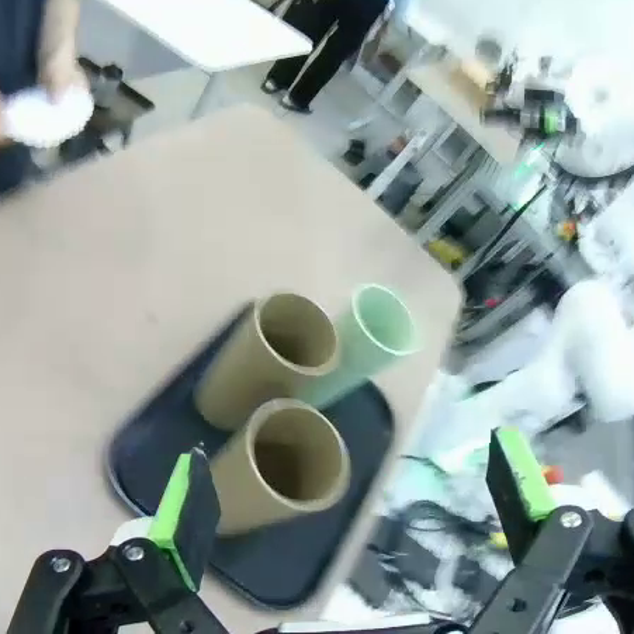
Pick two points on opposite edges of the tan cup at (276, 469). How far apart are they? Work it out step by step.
Real size ≈ 8.7 cm
Endpoints: (259, 408), (290, 518)
Size in the image = √((290 − 259)² + (518 − 408)²) = 114 px
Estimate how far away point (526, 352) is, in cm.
208.8
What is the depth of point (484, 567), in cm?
79.7
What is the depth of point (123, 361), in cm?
50.7
